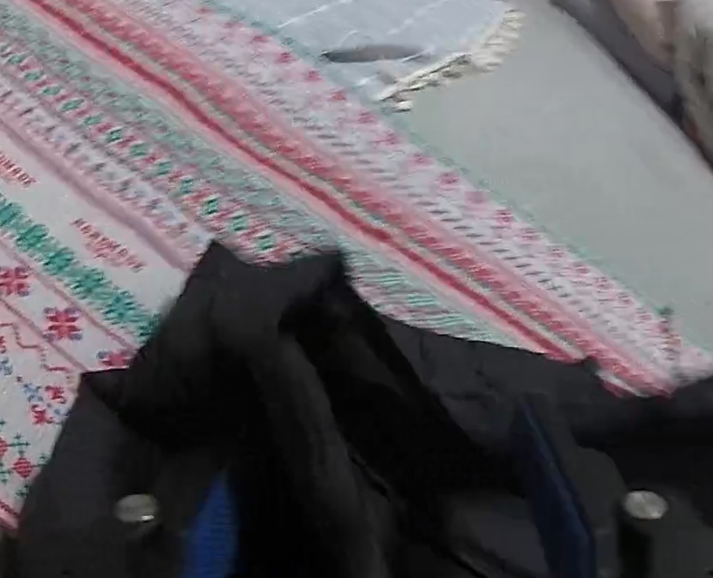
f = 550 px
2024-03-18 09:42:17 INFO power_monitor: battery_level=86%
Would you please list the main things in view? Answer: Patterned cloth, black fabric, pale fringed cloth, gripper parts
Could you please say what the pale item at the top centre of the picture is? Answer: A pale cloth with a fringed edge
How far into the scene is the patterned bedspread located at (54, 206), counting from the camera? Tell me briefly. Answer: It's roughly 0.217 m from the lens.
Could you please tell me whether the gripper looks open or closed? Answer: It looks open.
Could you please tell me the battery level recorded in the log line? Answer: The recorded battery level is 86%.
